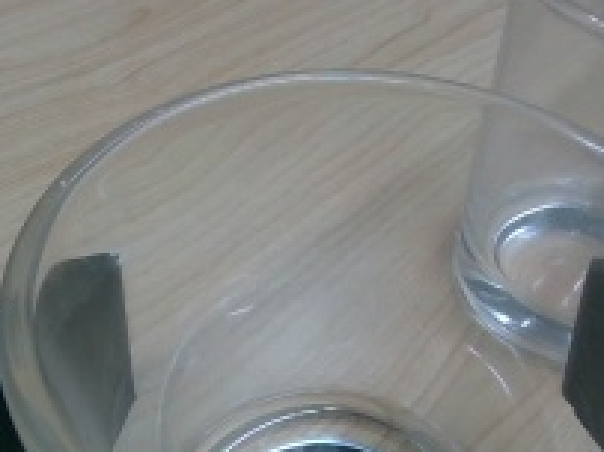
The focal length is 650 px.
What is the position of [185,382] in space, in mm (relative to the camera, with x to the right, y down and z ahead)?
(-22, 30, 120)

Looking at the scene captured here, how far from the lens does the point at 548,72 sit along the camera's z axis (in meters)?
0.127

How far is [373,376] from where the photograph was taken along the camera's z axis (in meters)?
0.131

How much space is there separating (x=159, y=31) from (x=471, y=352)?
8.34 inches

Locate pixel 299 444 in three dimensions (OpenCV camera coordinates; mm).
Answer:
(-1, 42, 121)

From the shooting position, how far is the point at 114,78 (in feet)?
0.830

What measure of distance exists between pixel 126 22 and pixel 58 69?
0.153 ft

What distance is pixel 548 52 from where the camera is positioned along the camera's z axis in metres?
0.125

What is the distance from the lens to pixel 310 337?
12.8 cm

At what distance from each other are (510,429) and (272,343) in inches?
1.90

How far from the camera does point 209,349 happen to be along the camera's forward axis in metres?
0.121

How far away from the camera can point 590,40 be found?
116mm

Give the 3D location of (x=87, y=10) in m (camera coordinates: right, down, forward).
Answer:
(-0.097, -0.097, 0.298)

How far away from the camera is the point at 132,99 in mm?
243

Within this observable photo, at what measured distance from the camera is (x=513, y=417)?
0.398 feet

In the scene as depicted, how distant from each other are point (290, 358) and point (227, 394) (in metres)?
0.014

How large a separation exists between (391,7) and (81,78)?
147mm

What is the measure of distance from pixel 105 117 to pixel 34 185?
0.137 feet
